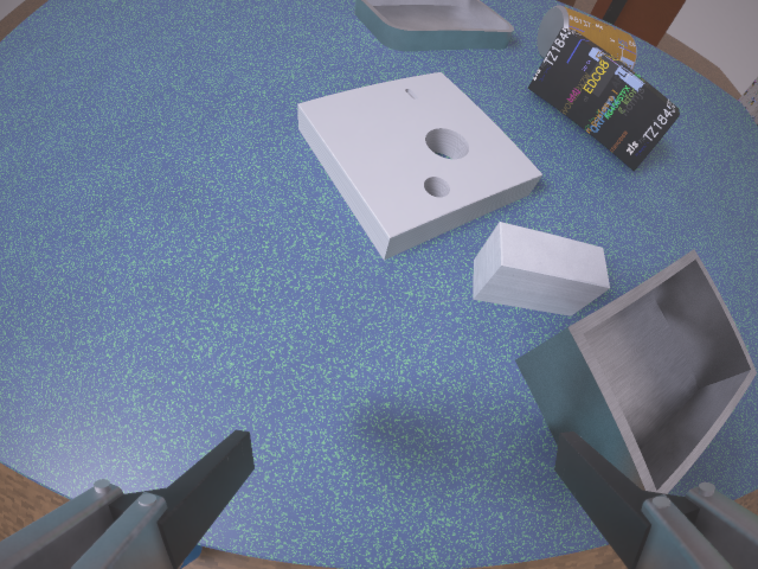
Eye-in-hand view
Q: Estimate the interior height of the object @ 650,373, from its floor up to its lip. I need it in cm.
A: ~5.0 centimetres.
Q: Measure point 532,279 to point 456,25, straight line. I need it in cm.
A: ~35.8 centimetres.
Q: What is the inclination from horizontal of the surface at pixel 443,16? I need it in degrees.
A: ~0°.
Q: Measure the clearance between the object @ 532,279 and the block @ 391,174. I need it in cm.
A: ~2.5 centimetres.
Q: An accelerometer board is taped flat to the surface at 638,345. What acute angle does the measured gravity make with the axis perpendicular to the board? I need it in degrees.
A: ~0°.
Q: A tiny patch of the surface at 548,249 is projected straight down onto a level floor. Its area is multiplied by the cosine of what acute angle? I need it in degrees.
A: ~0°.
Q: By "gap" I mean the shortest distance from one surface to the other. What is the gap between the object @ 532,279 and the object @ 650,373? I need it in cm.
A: ~0.7 centimetres.
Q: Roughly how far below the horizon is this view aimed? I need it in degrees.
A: ~64°.
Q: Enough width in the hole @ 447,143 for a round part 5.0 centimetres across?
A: No.
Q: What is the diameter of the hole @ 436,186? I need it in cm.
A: ~1.6 centimetres.
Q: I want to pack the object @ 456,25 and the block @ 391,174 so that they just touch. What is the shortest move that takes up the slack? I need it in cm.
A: ~7.5 centimetres.
